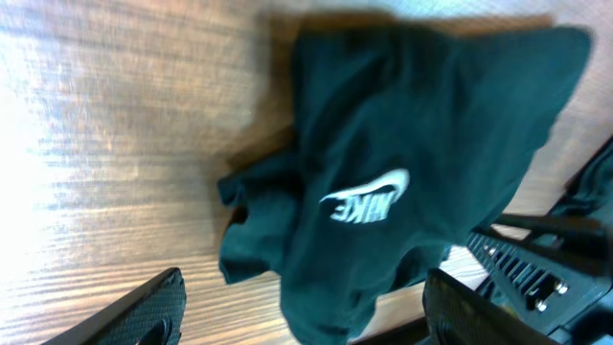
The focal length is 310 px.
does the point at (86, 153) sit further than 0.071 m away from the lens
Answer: yes
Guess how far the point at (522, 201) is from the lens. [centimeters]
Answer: about 34.5 cm
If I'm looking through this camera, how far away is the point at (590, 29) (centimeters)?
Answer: about 19.7 cm
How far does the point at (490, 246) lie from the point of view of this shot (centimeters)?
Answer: about 22.2 cm
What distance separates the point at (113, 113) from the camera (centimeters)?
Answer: about 10.6 cm
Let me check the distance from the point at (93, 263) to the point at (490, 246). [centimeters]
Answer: about 24.4 cm
